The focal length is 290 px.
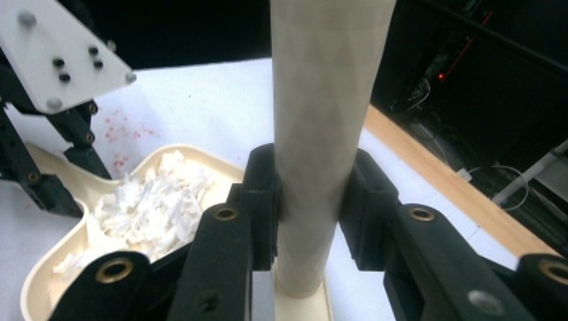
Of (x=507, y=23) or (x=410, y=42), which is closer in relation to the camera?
(x=410, y=42)

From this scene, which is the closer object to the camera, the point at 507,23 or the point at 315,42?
the point at 315,42

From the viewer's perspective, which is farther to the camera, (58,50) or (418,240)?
(58,50)

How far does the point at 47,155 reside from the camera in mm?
219

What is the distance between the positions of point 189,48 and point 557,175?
1572 millimetres

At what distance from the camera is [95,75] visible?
152 mm

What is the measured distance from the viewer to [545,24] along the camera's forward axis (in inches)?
54.39

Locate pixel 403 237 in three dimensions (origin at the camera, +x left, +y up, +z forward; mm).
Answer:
(-28, -18, 66)

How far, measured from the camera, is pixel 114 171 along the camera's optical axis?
0.855 feet

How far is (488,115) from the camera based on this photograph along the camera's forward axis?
1525 mm

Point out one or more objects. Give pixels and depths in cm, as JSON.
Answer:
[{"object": "pan", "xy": [42, 286], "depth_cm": 18.5}]

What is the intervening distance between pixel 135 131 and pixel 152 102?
56 millimetres

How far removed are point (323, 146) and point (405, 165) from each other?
34.2 centimetres

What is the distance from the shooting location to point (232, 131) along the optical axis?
13.43 inches

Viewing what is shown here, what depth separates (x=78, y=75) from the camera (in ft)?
0.475

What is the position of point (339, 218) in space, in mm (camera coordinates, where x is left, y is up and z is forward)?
(-19, -20, 98)

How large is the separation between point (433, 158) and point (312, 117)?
1.426ft

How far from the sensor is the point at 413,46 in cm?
131.1
